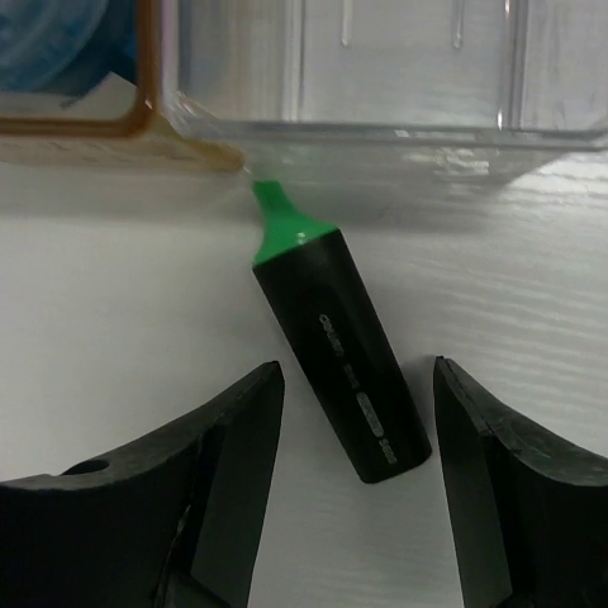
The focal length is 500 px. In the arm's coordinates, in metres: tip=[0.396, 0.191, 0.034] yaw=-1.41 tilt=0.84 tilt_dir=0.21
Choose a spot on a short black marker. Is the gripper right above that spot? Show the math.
Short black marker: pixel (341, 367)
Going straight down, the gripper lands at: (357, 372)
Gap right in the image ~ -0.004 m
Gap up in the image ~ 0.003 m
Image right, in the arm's axes = (cos(yaw), sin(yaw)) = (cos(-1.41), sin(-1.41)) = (0.160, -0.987)
Image up, in the arm's axes = (-sin(yaw), cos(yaw)) = (0.987, 0.160)
Move = gap right * image right + gap up * image up = -0.004 * (0.160, -0.987) + 0.003 * (0.987, 0.160) = (0.002, 0.004) m
Target = tip + move = (0.396, 0.191) + (0.002, 0.004) = (0.398, 0.195) m
Length of the move = sqrt(0.002**2 + 0.004**2) = 0.004 m
Lined up (within 0.02 m)? 0.004 < 0.02, so yes
